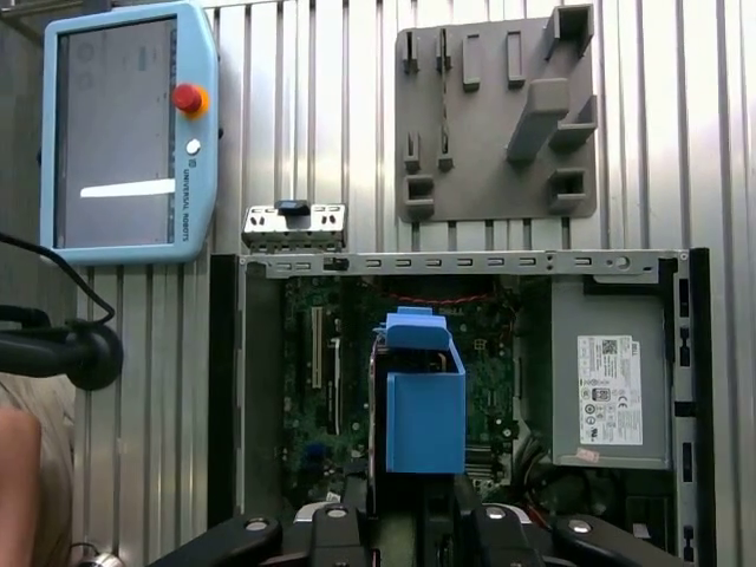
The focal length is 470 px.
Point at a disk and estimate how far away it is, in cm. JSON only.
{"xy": [422, 412], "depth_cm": 12.0}
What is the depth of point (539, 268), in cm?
32.8
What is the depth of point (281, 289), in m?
0.510
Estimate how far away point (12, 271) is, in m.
1.528
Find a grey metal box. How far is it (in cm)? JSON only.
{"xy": [608, 378], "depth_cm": 33.3}
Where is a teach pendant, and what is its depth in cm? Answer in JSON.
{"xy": [124, 136], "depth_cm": 53.5}
